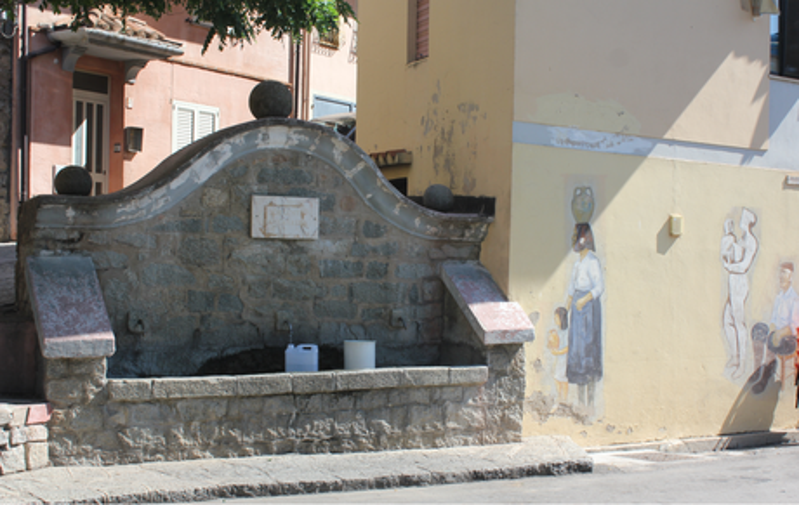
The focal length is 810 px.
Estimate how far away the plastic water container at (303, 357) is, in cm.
634.4
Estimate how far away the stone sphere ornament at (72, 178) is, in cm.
614.1
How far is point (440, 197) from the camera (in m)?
7.414
